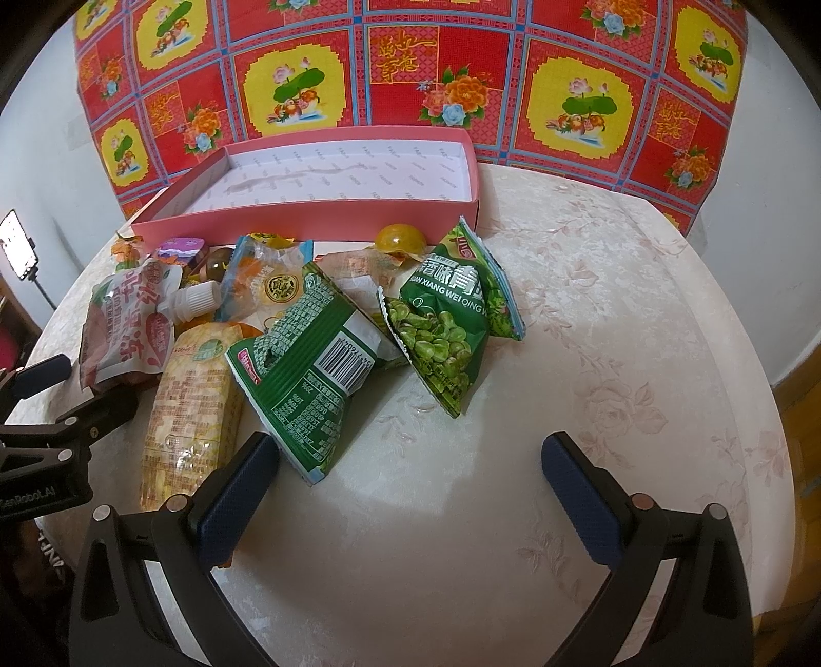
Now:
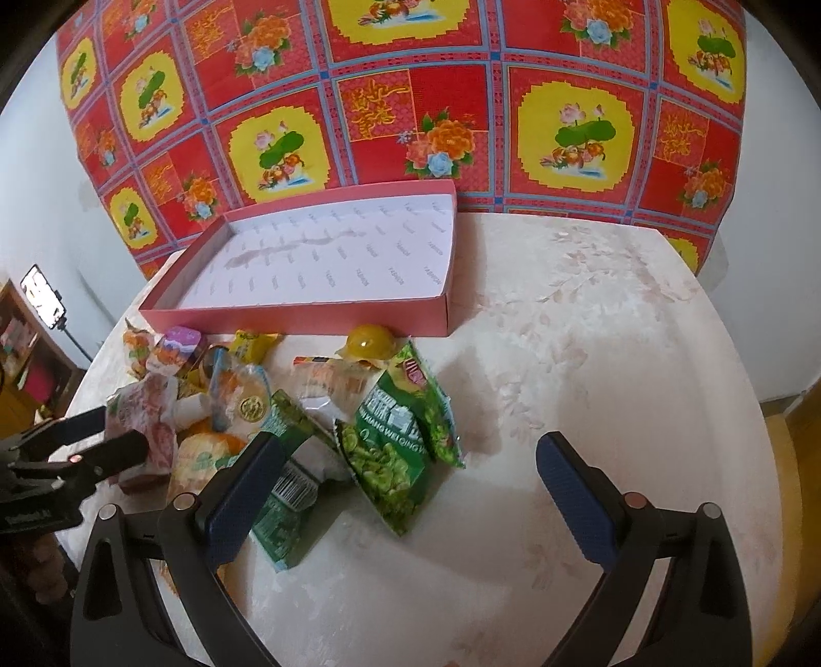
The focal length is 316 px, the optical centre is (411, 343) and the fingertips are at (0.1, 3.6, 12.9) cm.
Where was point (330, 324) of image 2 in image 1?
[353, 227]
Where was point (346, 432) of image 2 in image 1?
[394, 303]
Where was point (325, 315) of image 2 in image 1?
[351, 215]
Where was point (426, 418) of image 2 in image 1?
[487, 282]
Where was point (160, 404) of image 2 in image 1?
[159, 292]
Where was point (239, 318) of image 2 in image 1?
[252, 221]
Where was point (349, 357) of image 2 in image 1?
[380, 252]
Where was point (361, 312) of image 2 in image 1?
[392, 213]
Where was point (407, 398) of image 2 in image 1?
[467, 262]
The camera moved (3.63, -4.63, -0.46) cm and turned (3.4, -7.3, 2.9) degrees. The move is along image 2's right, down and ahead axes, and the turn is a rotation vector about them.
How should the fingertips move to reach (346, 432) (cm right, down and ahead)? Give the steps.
Same point in image 1: (394, 303)
Lens distortion: small
Without the rotation = (394, 303) rotated by (-3.4, 7.3, -2.9) degrees = (433, 322)
Disparity in y = 322 - 432 = -110 px
Pixels from centre = 322 - 343 = -21 px
Depth = (focal length * move down - pixels from centre * move ahead) / disparity = (316 * (-4.63) - (-21) * (-0.46)) / (-110) = (-1463.08 - 9.66) / (-110) = -1472.74 / (-110) = 13.4 cm
Right of the camera: about -2.9 cm
Down from the camera: about 3.9 cm
Offset = (right, down, depth) - fingertips = (-2.9, 3.9, 13.4) - (0.1, 3.6, 12.9) = (-3.0, 0.3, 0.5) cm
Is that point where the fingertips would close? maybe
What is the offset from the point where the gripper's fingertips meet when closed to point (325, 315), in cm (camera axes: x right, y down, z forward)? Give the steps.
Same point in image 1: (351, 215)
Lens distortion: too large to triangulate
Depth by eye: about 18.3 cm
Right of the camera = (x - centre x) * depth / focal length = (325 - 411) * 18.3 / 316 = -5.0 cm
Down from the camera = (y - centre y) * depth / focal length = (315 - 343) * 18.3 / 316 = -1.6 cm
Offset = (right, down, depth) - fingertips = (-5.0, -1.6, 18.3) - (0.1, 3.6, 12.9) = (-5.1, -5.2, 5.4) cm
Is that point where the fingertips would close? no
